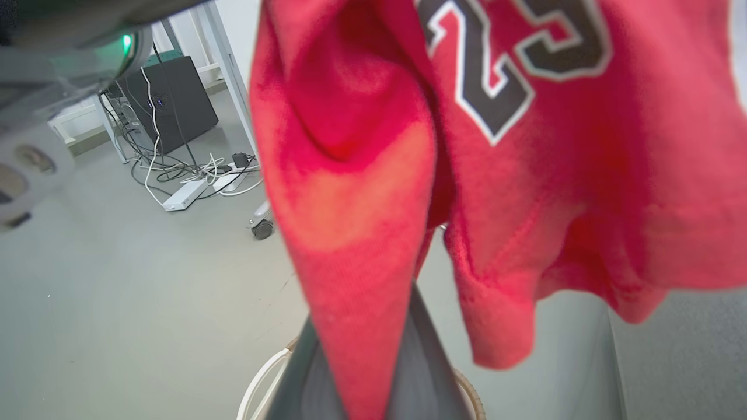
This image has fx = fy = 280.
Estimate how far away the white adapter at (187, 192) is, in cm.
121.9
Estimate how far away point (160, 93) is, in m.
1.60
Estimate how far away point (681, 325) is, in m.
0.27
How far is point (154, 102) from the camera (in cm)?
157.2
